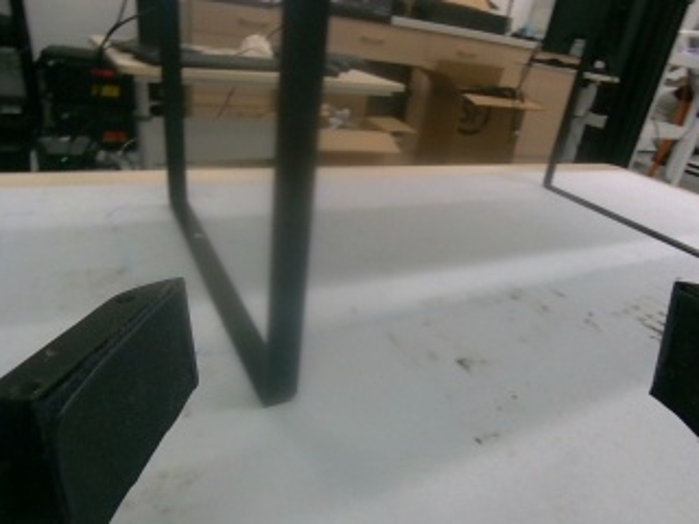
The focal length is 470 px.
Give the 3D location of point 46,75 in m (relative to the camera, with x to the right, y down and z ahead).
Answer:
(-1.419, -0.879, 2.278)

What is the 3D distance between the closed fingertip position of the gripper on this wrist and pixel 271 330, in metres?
0.059

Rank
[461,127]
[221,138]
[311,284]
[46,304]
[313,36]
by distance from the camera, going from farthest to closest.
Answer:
[461,127]
[221,138]
[311,284]
[46,304]
[313,36]

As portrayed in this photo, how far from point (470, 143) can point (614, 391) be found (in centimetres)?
262.6

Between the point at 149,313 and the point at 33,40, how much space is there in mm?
3140

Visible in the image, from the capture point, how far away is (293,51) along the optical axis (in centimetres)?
11.3

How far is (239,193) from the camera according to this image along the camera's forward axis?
0.351 meters

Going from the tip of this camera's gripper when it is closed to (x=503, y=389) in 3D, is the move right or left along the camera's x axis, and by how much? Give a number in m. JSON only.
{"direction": "right", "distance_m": 0.047}

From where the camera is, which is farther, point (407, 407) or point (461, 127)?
point (461, 127)

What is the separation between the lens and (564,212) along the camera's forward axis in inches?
16.11

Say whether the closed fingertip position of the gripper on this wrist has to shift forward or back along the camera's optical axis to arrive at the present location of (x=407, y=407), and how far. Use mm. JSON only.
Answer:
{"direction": "forward", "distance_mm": 62}

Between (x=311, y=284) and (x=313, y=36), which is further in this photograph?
(x=311, y=284)

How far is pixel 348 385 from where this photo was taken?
0.181 metres

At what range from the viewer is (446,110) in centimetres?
261.1

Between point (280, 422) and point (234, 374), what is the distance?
0.095 ft

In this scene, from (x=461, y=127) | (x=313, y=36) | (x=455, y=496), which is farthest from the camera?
(x=461, y=127)

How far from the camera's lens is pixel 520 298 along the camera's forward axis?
0.260m

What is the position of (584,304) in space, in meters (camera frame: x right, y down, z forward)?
(0.134, 0.024, 0.263)

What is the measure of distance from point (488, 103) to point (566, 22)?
68.2 centimetres

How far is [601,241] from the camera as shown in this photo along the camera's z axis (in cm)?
35.9

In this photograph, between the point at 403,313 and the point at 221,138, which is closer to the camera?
the point at 403,313

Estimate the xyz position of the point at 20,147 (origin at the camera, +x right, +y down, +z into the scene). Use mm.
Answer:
(-1540, -539, 2282)

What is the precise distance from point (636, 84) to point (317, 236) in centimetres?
147.5

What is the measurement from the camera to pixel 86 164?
134.6cm

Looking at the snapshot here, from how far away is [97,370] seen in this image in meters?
0.064

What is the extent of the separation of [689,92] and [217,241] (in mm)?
3056

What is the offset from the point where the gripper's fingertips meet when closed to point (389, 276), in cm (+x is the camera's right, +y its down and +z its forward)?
(0.7, 0.1, 15.2)
